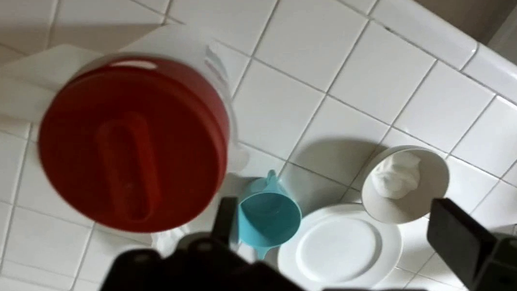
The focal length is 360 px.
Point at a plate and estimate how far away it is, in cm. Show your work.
Location: (337, 250)
Endpoints: (278, 252), (401, 242)
Size in pixels = sqrt((401 - 278)^2 + (252 - 242)^2) = 123 px
Real size: about 20.8 cm
Distance from the camera = focal length * real size / size in pixels = 360 * 20.8 / 123 = 60.9 cm
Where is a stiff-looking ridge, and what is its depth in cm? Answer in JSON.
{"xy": [130, 169], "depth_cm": 22.5}
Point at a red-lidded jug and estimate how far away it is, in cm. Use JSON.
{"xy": [134, 145], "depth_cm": 21.7}
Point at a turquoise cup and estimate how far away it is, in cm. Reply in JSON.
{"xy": [269, 218], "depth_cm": 55.6}
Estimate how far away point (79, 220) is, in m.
0.542
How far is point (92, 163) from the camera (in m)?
0.224
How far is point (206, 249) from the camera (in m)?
0.113
